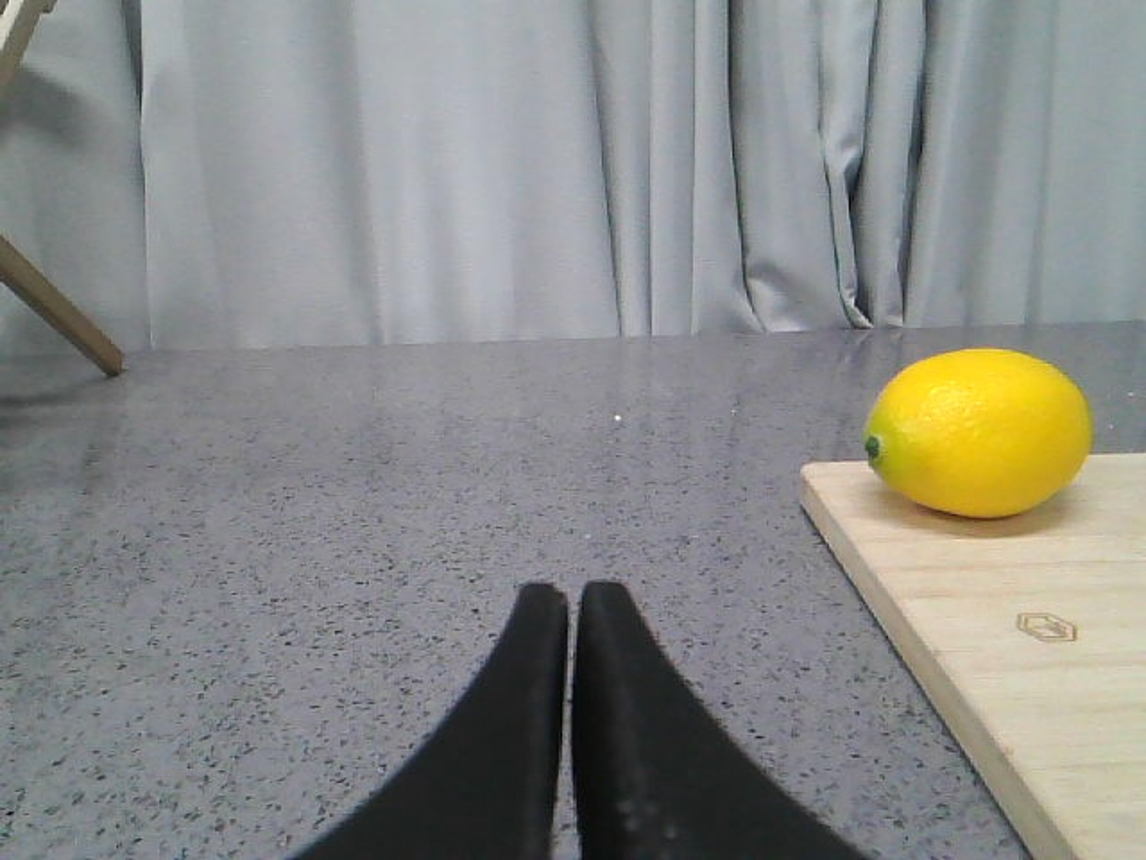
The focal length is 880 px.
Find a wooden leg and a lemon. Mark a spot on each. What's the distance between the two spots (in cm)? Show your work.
Wooden leg: at (22, 276), depth ≈ 53.4 cm
Lemon: at (976, 430), depth ≈ 31.5 cm
Offset across the image ≈ 48.1 cm
Depth offset = 53.4 - 31.5 = 21.9 cm
Straight-line distance = √(offset across the image² + depth offset²) = √(48.1² + 21.9²) = 52.9 cm
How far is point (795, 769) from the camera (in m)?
0.242
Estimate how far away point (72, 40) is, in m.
0.629
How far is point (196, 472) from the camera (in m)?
0.460
